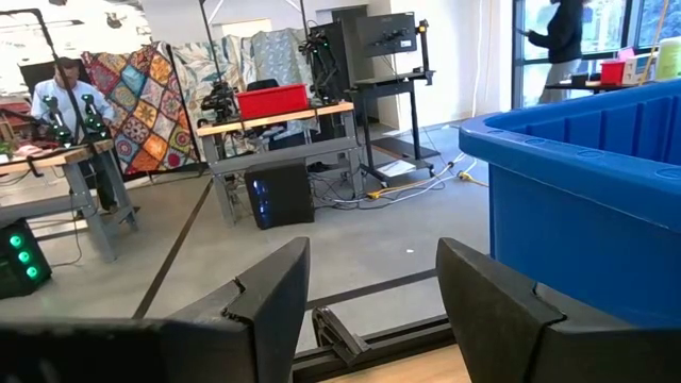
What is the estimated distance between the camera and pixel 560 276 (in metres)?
0.177

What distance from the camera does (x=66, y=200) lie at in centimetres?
239.7

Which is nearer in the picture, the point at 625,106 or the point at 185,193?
the point at 625,106

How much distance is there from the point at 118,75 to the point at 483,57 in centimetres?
510.8

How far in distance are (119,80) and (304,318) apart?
464.5 centimetres

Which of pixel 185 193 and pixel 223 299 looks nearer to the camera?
pixel 223 299

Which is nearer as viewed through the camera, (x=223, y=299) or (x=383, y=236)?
(x=223, y=299)

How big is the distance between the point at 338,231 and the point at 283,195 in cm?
53.6

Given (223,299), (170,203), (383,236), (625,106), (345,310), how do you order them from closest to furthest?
(223,299)
(625,106)
(345,310)
(383,236)
(170,203)

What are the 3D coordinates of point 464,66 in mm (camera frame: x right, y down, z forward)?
(1763, -1878, 5000)

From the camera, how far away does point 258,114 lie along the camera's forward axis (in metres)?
2.674

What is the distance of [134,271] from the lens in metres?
2.369

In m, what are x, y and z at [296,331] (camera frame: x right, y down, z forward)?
(-0.012, 0.035, 0.088)

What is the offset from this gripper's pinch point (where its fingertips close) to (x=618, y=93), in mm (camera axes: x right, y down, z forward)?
(207, -100, 159)

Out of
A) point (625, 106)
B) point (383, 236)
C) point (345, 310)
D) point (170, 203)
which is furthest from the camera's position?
point (170, 203)

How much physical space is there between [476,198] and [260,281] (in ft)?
9.540

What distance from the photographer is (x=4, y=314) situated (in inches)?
81.35

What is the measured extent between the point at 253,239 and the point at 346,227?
2.318ft

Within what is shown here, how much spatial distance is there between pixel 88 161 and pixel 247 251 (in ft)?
4.778

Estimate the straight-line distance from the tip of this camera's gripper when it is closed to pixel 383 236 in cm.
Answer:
228.2

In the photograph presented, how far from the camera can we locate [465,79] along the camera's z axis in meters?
5.046

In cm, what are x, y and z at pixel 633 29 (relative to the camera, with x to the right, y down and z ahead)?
(296.4, -169.6, 348.3)

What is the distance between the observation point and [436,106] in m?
5.104

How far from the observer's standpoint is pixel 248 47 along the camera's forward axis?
15.786 feet

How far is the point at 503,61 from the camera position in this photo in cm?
502.7

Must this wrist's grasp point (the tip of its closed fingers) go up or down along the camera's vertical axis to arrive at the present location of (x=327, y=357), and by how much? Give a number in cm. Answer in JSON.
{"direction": "down", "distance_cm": 12.6}

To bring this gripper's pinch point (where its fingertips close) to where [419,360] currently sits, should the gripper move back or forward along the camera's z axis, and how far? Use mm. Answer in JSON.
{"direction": "forward", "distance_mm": 194}
